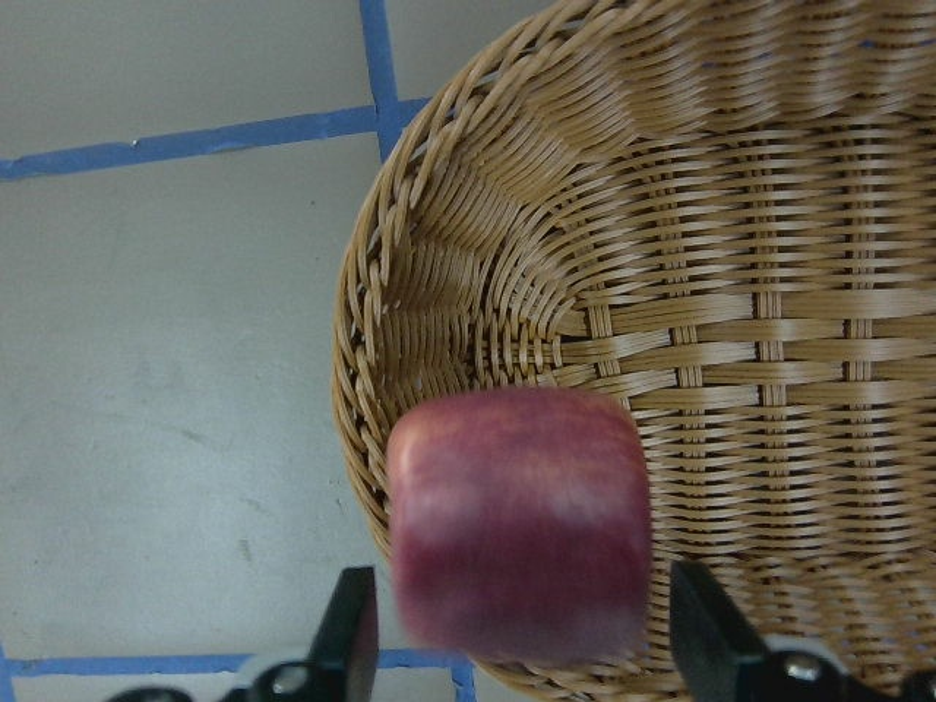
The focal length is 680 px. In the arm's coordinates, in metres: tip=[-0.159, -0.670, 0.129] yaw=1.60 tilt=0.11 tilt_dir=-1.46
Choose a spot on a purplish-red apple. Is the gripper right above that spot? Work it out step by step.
Purplish-red apple: pixel (519, 521)
Spot straight below the gripper: (523, 566)
Offset right in the image ≈ -0.001 m
Offset up in the image ≈ 0.011 m
Image right, in the arm's axes = (cos(yaw), sin(yaw)) = (cos(1.60), sin(1.60)) = (-0.029, 1.000)
Image up, in the arm's axes = (-sin(yaw), cos(yaw)) = (-1.000, -0.029)
Move = offset right · image right + offset up · image up = -0.001 · (-0.029, 1.000) + 0.011 · (-1.000, -0.029) = (-0.011, -0.001) m
New position = tip + move = (-0.159, -0.670) + (-0.011, -0.001) = (-0.170, -0.671) m
Length of the move = √((-0.011)² + (-0.001)²) = 0.011 m
Lined up (within 0.02 m)? 0.011 < 0.02, so yes
